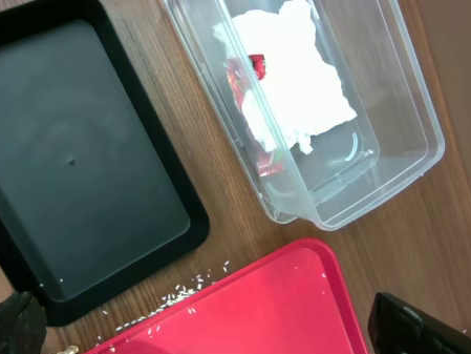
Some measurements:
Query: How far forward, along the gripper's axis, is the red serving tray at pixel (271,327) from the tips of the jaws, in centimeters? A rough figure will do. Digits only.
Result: 23
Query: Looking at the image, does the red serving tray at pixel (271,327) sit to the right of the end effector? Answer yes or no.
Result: yes
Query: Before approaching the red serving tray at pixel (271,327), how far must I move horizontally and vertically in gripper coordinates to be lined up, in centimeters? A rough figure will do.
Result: right by 8, down by 26
